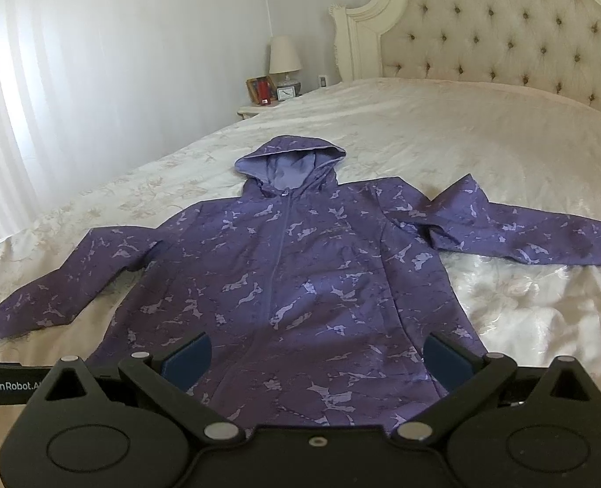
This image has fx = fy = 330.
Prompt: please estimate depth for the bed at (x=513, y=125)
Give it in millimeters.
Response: 749 mm

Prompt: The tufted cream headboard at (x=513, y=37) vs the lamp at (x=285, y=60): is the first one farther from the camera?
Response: no

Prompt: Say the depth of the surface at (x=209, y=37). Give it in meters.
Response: 1.515 m

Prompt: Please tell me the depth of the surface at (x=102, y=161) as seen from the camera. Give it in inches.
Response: 53.0 in

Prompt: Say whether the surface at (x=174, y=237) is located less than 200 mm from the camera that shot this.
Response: no

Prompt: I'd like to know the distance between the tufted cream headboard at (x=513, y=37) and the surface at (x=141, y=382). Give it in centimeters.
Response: 145.2 cm

